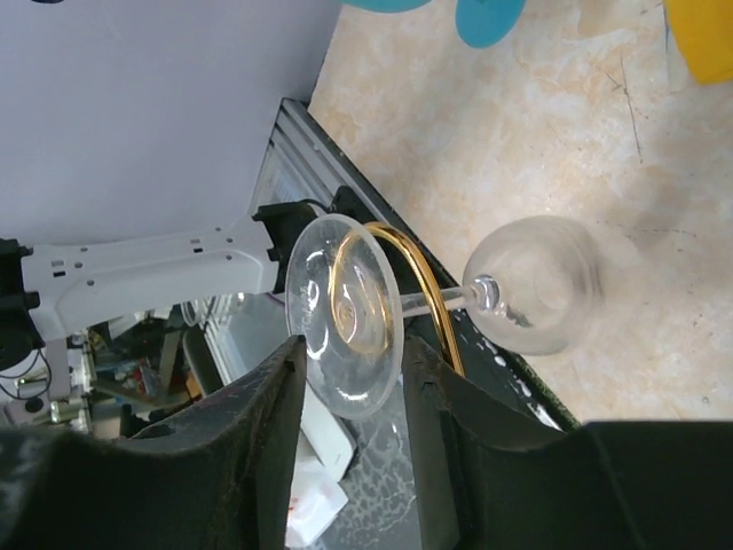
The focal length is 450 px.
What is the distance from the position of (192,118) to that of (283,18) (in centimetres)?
18.5

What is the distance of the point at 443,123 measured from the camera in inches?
17.51

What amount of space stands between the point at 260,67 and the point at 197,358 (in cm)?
74.1

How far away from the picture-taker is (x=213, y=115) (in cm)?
64.6

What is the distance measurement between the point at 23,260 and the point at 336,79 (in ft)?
1.342

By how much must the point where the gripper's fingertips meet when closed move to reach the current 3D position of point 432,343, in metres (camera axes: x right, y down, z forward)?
(0.072, 0.047, 0.318)

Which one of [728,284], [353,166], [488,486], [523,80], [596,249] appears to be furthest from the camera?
[353,166]

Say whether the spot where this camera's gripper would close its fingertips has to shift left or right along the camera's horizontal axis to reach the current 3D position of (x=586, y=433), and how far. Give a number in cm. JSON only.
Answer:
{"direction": "right", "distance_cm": 2.2}

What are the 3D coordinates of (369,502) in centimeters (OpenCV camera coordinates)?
(0.4, 28.8, 57.6)

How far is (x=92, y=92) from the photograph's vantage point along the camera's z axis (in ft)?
1.792

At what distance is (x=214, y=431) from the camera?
73 millimetres

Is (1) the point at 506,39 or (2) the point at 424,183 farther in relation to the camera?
(2) the point at 424,183

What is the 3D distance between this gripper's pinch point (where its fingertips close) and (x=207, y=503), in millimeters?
97

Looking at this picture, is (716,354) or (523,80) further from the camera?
(523,80)

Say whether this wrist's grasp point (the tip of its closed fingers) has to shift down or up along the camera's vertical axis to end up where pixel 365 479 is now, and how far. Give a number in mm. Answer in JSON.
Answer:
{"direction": "down", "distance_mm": 240}

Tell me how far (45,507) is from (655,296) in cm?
35.6

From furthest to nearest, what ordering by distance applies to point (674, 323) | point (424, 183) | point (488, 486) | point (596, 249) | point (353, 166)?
point (353, 166)
point (424, 183)
point (596, 249)
point (674, 323)
point (488, 486)

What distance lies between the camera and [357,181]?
55.9cm

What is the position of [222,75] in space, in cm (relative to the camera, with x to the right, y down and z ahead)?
(-19.7, -28.0, 61.2)

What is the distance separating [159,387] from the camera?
3513mm

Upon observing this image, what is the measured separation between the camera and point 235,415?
82mm

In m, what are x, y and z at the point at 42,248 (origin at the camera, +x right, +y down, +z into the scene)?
(-0.256, -0.024, 0.351)

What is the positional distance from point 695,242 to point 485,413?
0.929 feet

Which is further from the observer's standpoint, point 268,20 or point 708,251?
point 268,20

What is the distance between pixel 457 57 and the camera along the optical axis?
0.424m

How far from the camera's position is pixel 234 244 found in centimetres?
40.9

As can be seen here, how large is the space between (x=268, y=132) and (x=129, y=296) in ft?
1.396
